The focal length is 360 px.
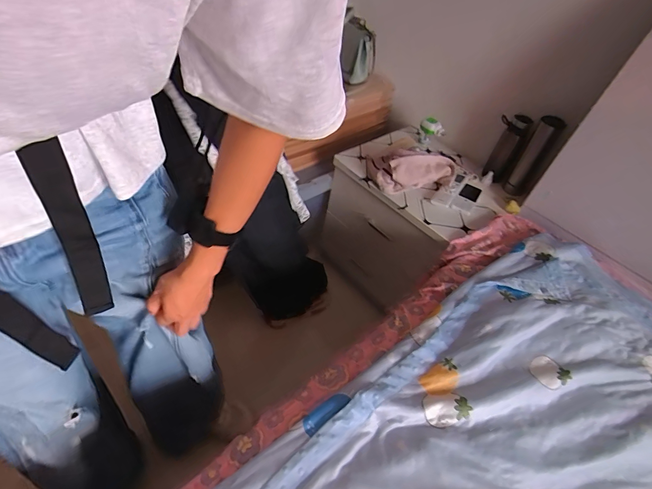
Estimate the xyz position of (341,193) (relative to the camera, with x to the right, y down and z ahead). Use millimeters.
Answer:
(47, -160, 1122)

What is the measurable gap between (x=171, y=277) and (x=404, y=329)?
1.389 ft

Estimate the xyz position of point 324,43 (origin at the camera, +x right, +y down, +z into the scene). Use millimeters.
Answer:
(-1, -131, 234)

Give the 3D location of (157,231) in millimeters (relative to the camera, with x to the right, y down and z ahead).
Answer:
(-219, -18, 468)

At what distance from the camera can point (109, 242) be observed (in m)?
0.435

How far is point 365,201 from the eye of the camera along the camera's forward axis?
1039mm

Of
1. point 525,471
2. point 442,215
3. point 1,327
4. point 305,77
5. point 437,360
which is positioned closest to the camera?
point 305,77

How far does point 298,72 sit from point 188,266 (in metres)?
0.280

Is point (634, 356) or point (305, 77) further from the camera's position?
point (634, 356)

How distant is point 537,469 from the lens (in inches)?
19.95

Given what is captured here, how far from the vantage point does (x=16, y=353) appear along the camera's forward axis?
16.60 inches

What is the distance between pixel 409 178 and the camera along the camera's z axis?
95.8 centimetres

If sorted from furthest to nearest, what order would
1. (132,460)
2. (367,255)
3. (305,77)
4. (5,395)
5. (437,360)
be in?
(367,255) → (132,460) → (437,360) → (5,395) → (305,77)

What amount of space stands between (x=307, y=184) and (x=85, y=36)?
938mm

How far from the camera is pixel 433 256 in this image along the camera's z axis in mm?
873

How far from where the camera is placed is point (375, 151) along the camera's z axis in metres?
1.114

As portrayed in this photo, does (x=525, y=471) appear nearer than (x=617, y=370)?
Yes

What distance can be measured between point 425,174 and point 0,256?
0.881 metres

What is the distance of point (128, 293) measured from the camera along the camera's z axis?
503 millimetres

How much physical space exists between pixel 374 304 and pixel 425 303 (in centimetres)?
51.2

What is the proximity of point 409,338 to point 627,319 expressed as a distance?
0.419 meters

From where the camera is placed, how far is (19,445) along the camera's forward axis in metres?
0.511

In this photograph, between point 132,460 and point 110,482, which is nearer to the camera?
point 110,482
